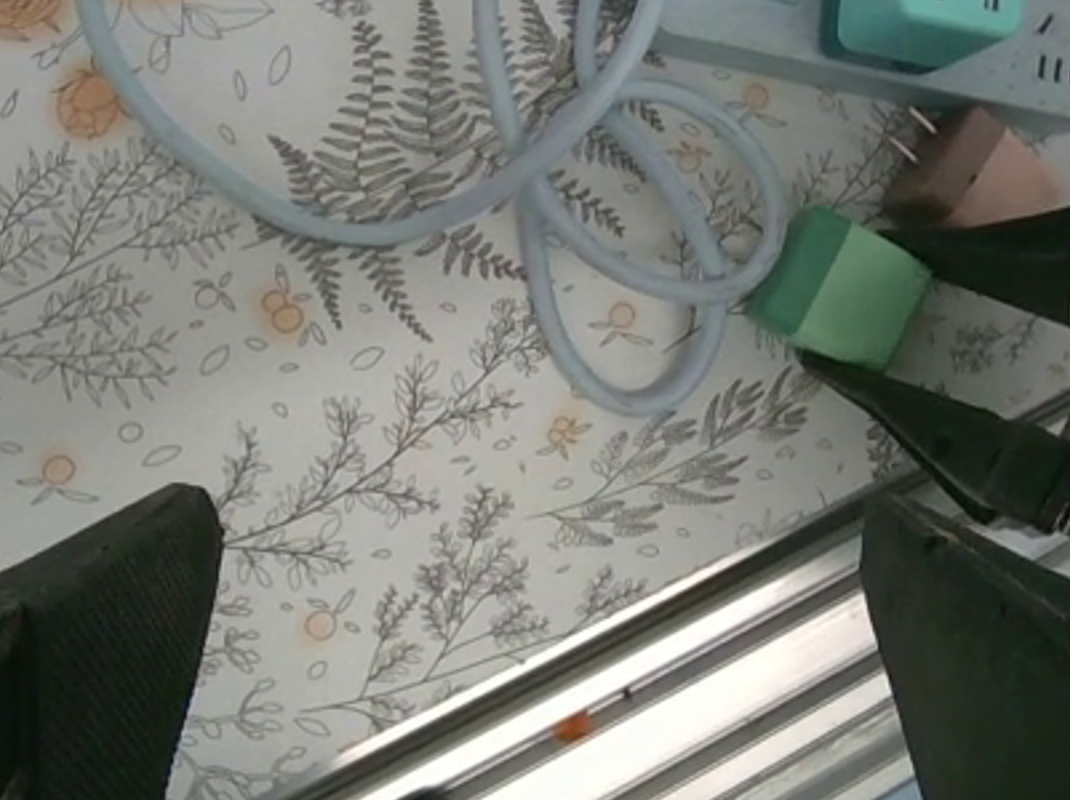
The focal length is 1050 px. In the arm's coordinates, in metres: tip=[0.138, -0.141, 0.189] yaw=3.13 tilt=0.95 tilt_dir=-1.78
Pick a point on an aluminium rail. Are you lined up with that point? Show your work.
Aluminium rail: at (697, 721)
Going straight down, the gripper lands at: (392, 469)
Offset right in the picture ≈ 0.103 m
Offset up in the picture ≈ -0.086 m
Picture right, in the arm's axes = (cos(yaw), sin(yaw)) = (cos(3.13), sin(3.13)) = (-1.000, 0.012)
Picture up, in the arm's axes = (-sin(yaw), cos(yaw)) = (-0.012, -1.000)
Move = offset right × picture right + offset up × picture up = 0.103 × (-1.000, 0.012) + (-0.086) × (-0.012, -1.000) = (-0.102, 0.087) m
New position = tip + move = (0.138, -0.141) + (-0.102, 0.087) = (0.036, -0.054) m
Distance to move = √((-0.102)² + 0.087²) = 0.134 m
Lined up (within 0.02 m)? 0.134 ≥ 0.02, so no
